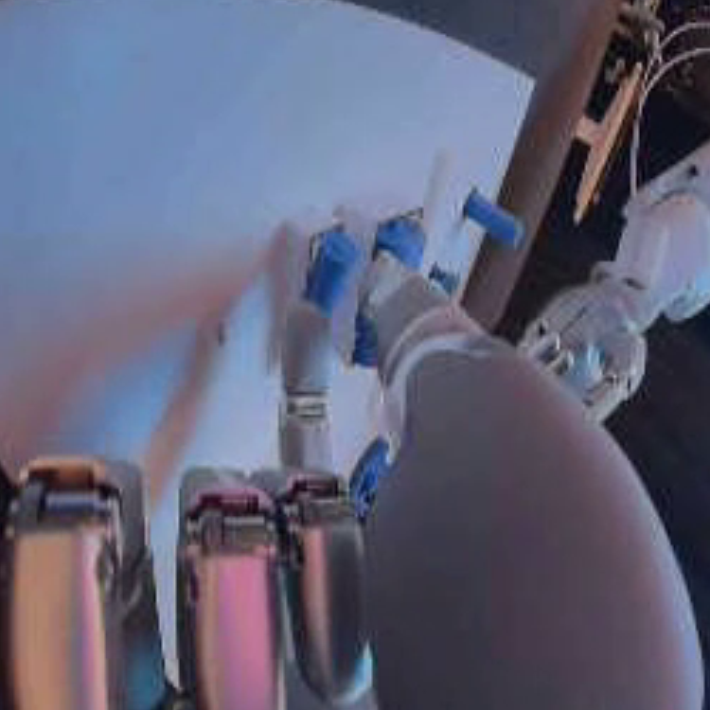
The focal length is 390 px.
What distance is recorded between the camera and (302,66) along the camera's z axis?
12.0 centimetres

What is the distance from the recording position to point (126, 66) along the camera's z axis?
0.076m

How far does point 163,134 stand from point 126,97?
0.014 meters

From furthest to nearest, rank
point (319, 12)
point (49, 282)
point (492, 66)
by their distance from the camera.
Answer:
point (492, 66)
point (319, 12)
point (49, 282)

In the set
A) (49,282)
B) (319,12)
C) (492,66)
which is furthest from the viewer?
(492,66)

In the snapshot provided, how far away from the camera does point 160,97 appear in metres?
0.088

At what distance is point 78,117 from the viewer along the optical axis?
0.072 metres

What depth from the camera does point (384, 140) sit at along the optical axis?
176 mm

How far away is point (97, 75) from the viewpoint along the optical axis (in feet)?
0.235

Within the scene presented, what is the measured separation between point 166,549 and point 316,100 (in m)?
0.175

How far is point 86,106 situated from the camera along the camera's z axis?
0.073 m

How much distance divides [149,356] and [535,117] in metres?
0.411

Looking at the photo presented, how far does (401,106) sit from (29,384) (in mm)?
176

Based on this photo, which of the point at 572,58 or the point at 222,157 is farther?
the point at 572,58

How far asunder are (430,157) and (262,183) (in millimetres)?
123

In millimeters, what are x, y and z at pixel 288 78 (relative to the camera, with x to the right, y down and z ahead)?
(-22, -75, 118)

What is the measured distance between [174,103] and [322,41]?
0.057 m

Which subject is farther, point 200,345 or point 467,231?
point 467,231

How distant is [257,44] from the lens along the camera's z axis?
0.102 m

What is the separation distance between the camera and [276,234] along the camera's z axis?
0.149 metres

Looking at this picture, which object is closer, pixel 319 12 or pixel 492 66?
pixel 319 12

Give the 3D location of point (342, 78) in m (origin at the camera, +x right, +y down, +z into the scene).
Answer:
(-0.005, -0.086, 0.137)

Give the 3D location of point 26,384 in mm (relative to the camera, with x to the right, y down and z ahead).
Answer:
(-93, 3, 85)
